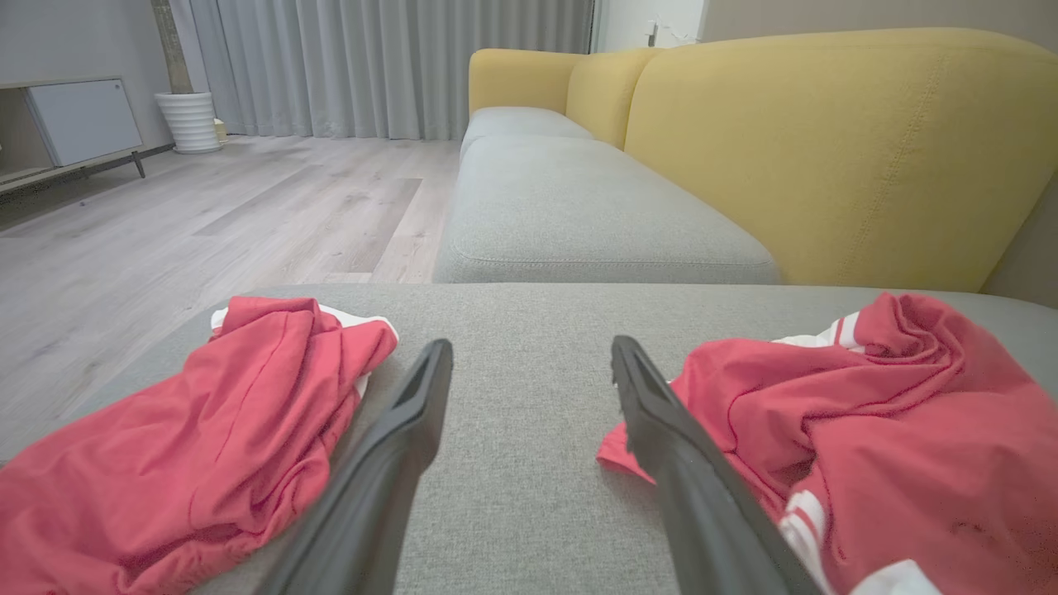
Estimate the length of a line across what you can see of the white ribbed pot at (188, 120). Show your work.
Real span ≈ 30.4 cm
Endpoints: (169, 128), (214, 111)
Span in pixels = sqrt((214 - 169)^2 + (128 - 111)^2) = 48 px
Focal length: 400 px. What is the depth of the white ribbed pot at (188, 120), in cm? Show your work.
Distance from the camera = focal length * real span / span in pixels = 400 * 30.4 / 48 = 253.3 cm
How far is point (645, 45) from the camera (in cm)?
210.3
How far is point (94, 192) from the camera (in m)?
1.85
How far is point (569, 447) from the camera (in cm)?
24.0
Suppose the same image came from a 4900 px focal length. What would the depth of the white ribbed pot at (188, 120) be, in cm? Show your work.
Distance from the camera = focal length * real span / span in pixels = 4900 * 30.4 / 48 = 3103.3 cm
